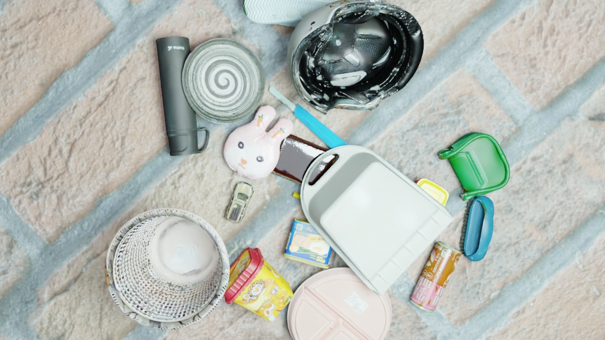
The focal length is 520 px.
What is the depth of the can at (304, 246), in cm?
111.8
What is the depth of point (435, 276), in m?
1.10
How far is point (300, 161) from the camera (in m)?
1.12
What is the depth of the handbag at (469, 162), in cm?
111.3
